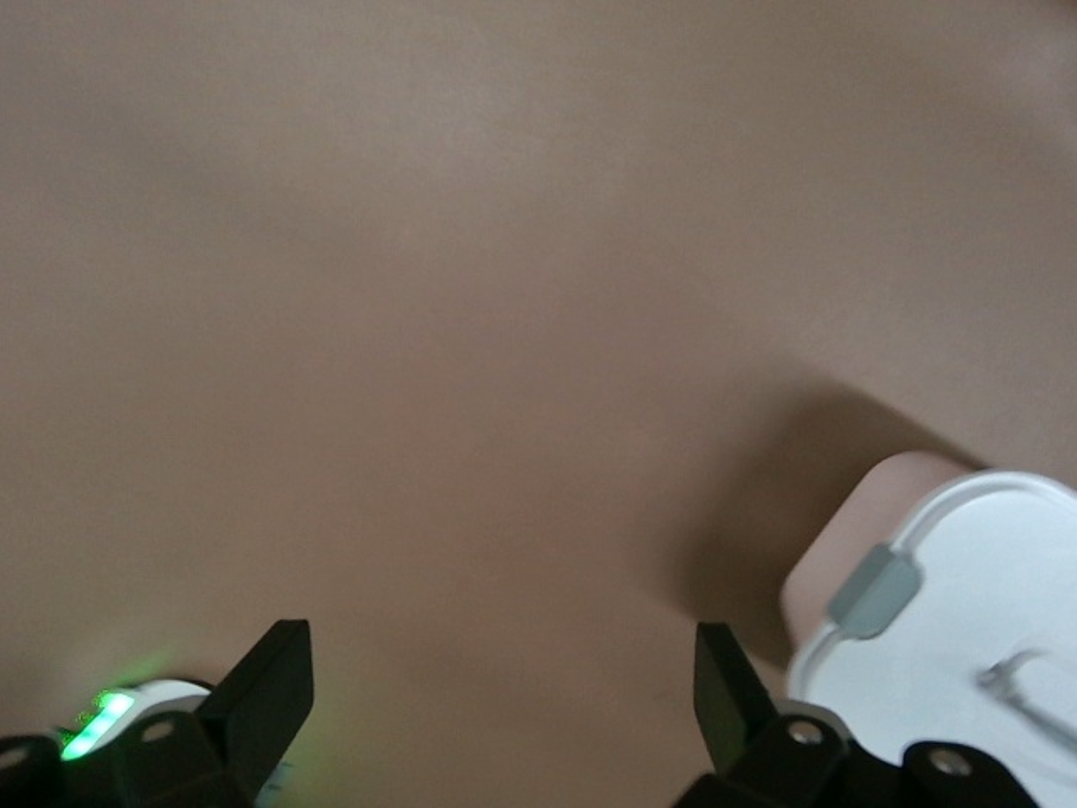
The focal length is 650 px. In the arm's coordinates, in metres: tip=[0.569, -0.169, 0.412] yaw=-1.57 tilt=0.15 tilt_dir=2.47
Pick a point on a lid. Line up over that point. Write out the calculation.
Lid: pixel (948, 638)
Going straight down, the gripper lands at: (578, 383)
Error right in the picture ≈ 0.254 m
Error up in the picture ≈ -0.147 m
Picture right, in the arm's axes = (cos(yaw), sin(yaw)) = (cos(-1.57), sin(-1.57)) = (0.001, -1.000)
Picture up, in the arm's axes = (-sin(yaw), cos(yaw)) = (1.000, 0.001)
Move = error right · picture right + error up · picture up = 0.254 · (0.001, -1.000) + (-0.147) · (1.000, 0.001) = (-0.147, -0.254) m
Goal = tip + move = (0.569, -0.169) + (-0.147, -0.254) = (0.422, -0.423) m
Distance to move = √((-0.147)² + (-0.254)²) = 0.293 m
Lined up to begin with (within 0.02 m)? 0.293 ≥ 0.02, so no
